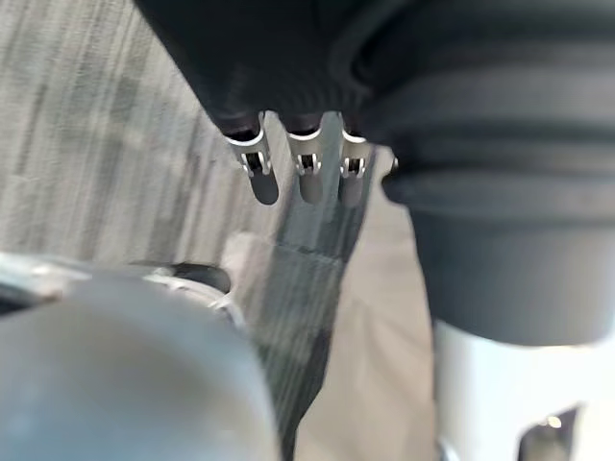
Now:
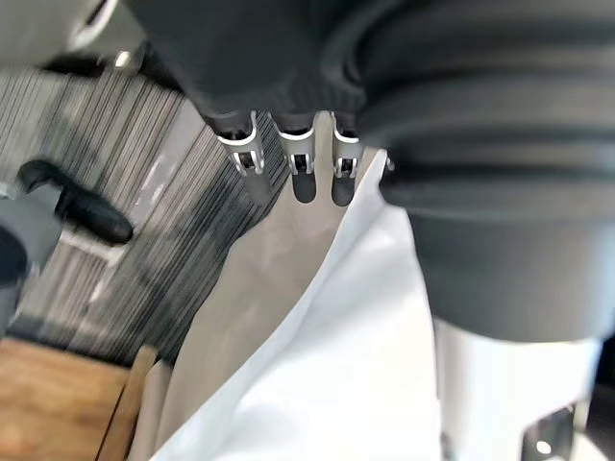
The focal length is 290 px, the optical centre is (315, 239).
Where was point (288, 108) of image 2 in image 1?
on the gripper
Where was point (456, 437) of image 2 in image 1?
on the gripper
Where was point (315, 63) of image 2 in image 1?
on the gripper
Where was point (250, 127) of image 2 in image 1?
on the gripper
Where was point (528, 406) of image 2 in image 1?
on the gripper
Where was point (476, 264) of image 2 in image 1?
on the gripper
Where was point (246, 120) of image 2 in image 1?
on the gripper
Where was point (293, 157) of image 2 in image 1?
on the gripper
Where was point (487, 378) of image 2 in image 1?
on the gripper
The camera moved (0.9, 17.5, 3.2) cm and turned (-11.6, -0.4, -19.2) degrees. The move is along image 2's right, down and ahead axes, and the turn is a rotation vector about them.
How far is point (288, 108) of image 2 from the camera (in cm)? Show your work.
Match in image 1: it moves with the camera, so can't triangulate
Estimated depth: about 7.6 cm
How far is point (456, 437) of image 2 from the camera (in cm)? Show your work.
Match in image 1: it moves with the camera, so can't triangulate
Estimated depth: about 8.0 cm
